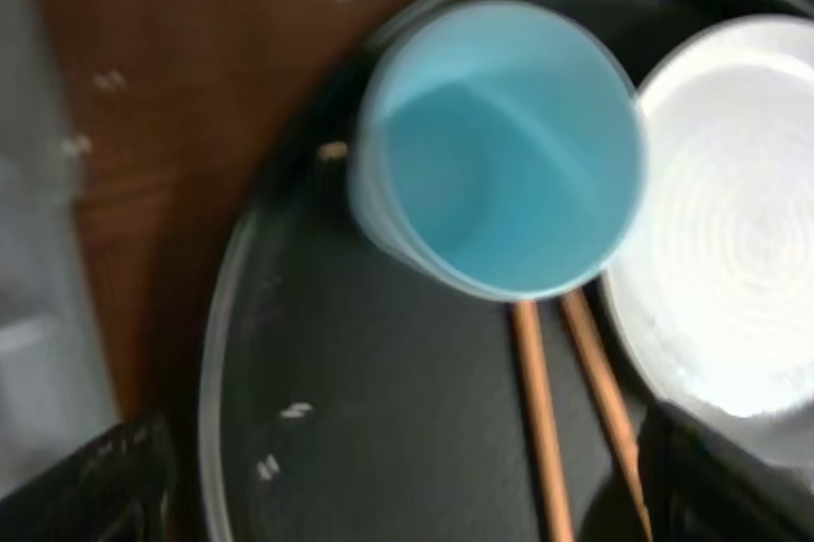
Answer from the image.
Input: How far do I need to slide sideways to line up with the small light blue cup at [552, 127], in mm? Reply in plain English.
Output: The left/right displacement of the small light blue cup at [552, 127] relative to the tool tip is 42 millimetres to the right.
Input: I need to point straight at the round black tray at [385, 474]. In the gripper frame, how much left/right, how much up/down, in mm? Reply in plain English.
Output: The alignment correction needed for the round black tray at [385, 474] in the tool frame is 9 millimetres to the left and 113 millimetres down.
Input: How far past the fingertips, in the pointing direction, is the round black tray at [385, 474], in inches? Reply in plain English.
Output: Ignoring sideways offset, the round black tray at [385, 474] is ahead of the fingertips along the tool axis by 3.7 inches.
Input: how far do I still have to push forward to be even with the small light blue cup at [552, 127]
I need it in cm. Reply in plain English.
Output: For the fingertips to be even with the small light blue cup at [552, 127], the arm must advance 10.6 centimetres.
